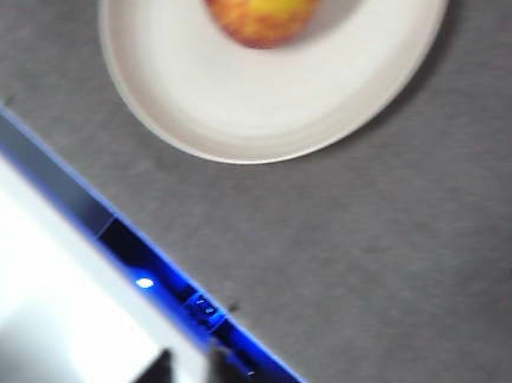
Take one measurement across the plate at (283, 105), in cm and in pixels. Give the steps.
True size ≈ 18.5 cm
Edges: (108, 68), (418, 68)
Apparent size = 418 - 108 = 310 px
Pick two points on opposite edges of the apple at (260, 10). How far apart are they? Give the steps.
True size ≈ 5.7 cm
Edges: (208, 10), (314, 10)
Apparent size = 314 - 208 = 106 px
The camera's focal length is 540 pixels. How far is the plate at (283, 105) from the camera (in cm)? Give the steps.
Depth = focal length · true size / apparent size = 540 · 18.5 / 310 = 32.2 cm
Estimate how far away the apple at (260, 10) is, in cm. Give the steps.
Depth = focal length · true size / apparent size = 540 · 5.7 / 106 = 29.0 cm
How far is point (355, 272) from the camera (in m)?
0.32
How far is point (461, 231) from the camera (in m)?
0.31
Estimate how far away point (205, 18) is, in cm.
34.5
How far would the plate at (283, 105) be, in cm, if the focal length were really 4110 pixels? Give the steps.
Depth = focal length · true size / apparent size = 4110 · 18.5 / 310 = 245.3 cm
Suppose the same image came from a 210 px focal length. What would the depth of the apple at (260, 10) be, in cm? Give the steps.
Depth = focal length · true size / apparent size = 210 · 5.7 / 106 = 11.3 cm
